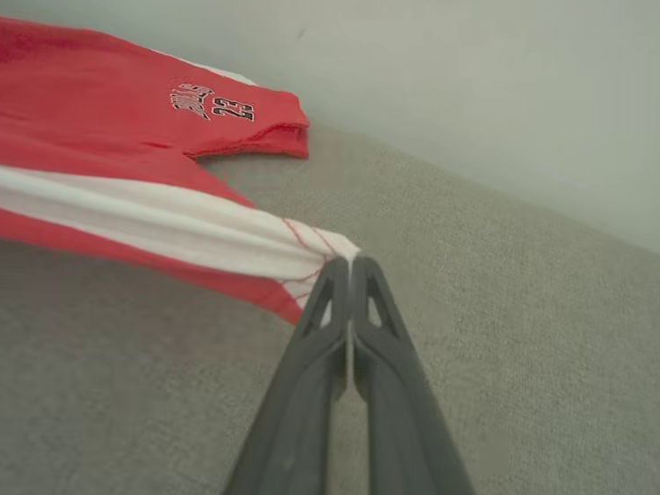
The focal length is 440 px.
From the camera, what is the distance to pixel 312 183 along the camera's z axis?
0.312m

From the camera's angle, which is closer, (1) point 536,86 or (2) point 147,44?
(1) point 536,86

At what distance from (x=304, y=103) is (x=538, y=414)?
409mm

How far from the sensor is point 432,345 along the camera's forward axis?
0.242 m

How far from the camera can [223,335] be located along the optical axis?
22.4cm

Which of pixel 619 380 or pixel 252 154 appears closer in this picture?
pixel 619 380

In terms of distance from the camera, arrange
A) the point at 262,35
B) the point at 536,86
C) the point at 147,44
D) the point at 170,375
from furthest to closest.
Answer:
the point at 147,44 > the point at 262,35 > the point at 536,86 > the point at 170,375

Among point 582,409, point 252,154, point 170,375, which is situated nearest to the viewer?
point 170,375

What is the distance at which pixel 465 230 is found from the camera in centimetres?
31.3

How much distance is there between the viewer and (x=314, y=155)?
13.24 inches

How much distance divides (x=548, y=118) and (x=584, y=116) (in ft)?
0.108

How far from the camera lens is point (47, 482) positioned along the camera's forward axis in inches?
6.95

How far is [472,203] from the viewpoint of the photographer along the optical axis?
0.338m

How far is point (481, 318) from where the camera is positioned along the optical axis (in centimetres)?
26.1

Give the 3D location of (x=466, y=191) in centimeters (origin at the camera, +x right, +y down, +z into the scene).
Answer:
(11.3, -4.6, 35.0)

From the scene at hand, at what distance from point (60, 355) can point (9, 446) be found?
41 millimetres

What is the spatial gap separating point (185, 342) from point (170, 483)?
63mm

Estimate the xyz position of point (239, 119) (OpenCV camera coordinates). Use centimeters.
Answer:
(-6.8, -9.8, 34.2)

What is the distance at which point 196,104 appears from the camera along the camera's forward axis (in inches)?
13.56

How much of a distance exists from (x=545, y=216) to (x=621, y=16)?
17.6cm

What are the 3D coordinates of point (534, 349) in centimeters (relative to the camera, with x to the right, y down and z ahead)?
(12.5, 6.2, 25.4)

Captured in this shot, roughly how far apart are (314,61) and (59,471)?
42.2 centimetres

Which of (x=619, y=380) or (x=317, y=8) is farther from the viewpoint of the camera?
(x=317, y=8)
